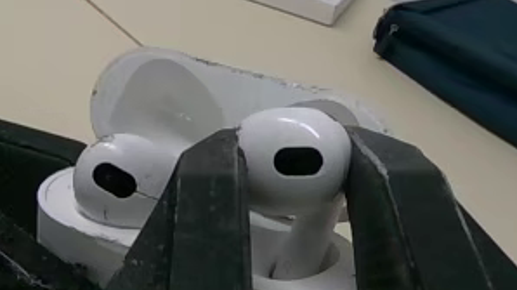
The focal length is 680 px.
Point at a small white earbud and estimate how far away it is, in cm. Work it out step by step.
Location: (122, 174)
Endpoints: (95, 221), (141, 137)
Size in the image = √((141 - 95)² + (221 - 137)²) = 96 px
Real size ≈ 1.5 cm
Depth = focal length × real size / size in the image = 680 × 1.5 / 96 = 10.6 cm
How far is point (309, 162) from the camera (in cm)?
9.4
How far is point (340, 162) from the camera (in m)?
0.094
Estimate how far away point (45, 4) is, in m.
0.571
